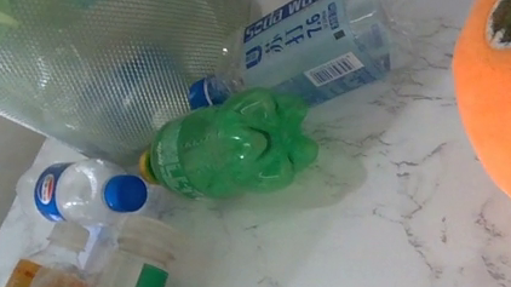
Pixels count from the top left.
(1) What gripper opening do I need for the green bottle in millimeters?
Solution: 53 millimetres
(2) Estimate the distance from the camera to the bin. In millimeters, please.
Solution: 291 millimetres
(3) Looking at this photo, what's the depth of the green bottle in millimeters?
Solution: 266 millimetres
